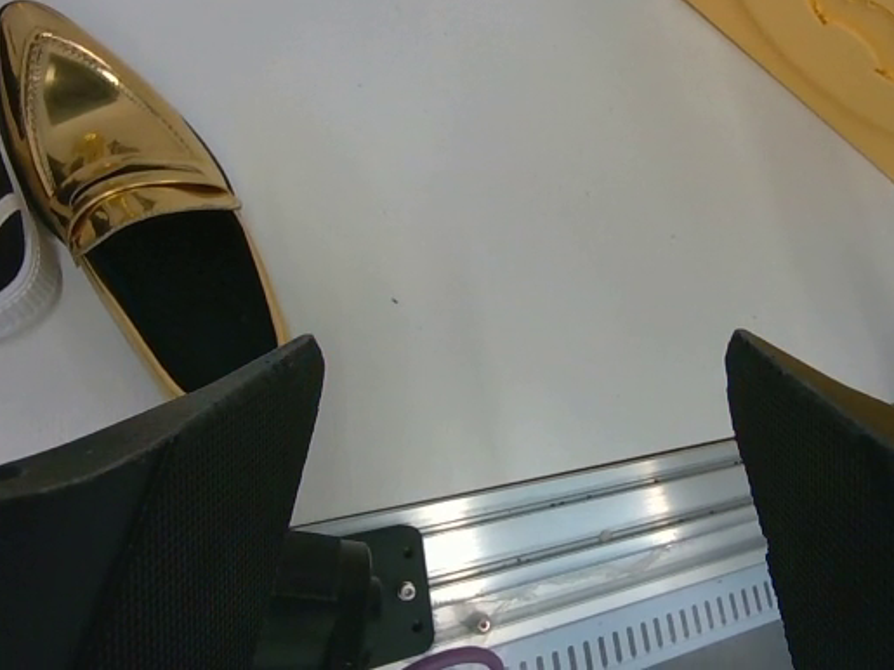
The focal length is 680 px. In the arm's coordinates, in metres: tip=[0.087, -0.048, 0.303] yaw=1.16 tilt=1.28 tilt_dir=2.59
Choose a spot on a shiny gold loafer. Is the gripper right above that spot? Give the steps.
Shiny gold loafer: at (120, 176)
Going straight down, the gripper lands at: (321, 455)
Gap right in the image ≈ -0.122 m
Gap up in the image ≈ 0.127 m
Image right, in the arm's axes = (cos(yaw), sin(yaw)) = (cos(1.16), sin(1.16)) = (0.399, 0.917)
Image up, in the arm's axes = (-sin(yaw), cos(yaw)) = (-0.917, 0.399)
Move = gap right * image right + gap up * image up = -0.122 * (0.399, 0.917) + 0.127 * (-0.917, 0.399) = (-0.165, -0.061) m
Target = tip + move = (0.087, -0.048) + (-0.165, -0.061) = (-0.078, -0.109) m
Distance to move = sqrt((-0.165)^2 + (-0.061)^2) = 0.176 m
Lined up (within 0.02 m)? 0.176 >= 0.02, so no
